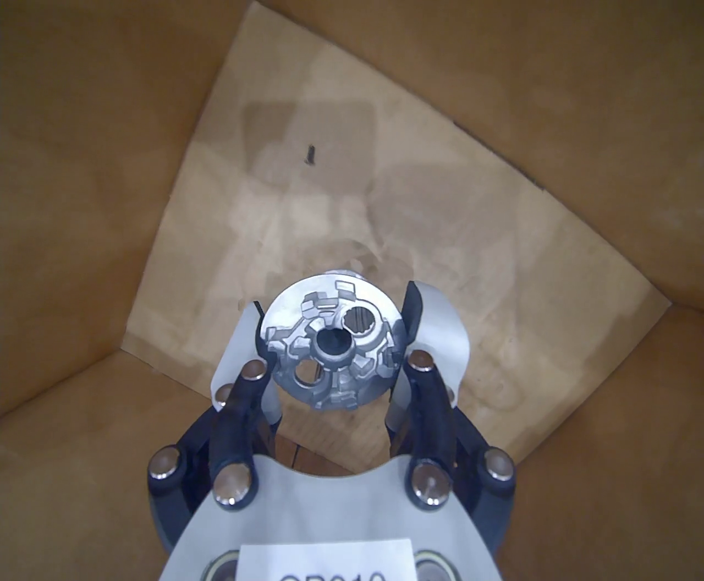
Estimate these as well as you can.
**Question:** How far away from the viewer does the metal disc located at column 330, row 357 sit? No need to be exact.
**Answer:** 0.10 m.

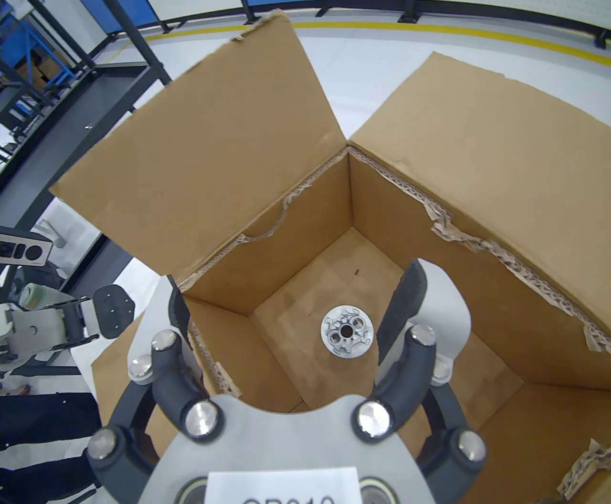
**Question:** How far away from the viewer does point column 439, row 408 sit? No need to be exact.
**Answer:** 0.07 m.

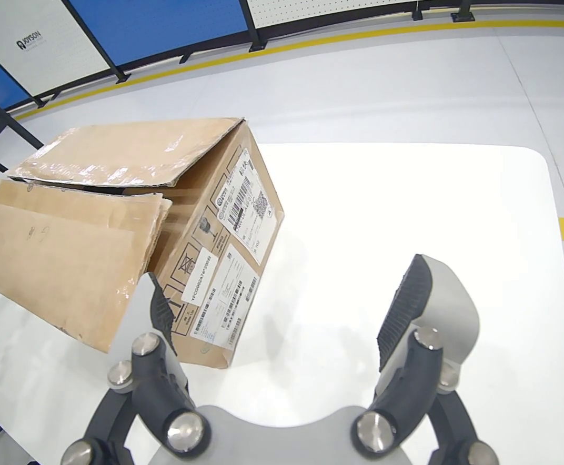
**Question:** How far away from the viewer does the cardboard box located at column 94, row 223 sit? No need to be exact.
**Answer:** 0.22 m.

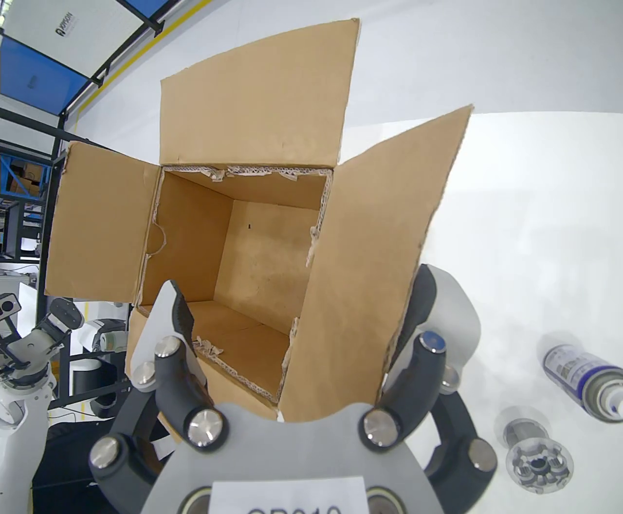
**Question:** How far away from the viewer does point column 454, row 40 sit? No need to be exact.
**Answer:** 0.87 m.

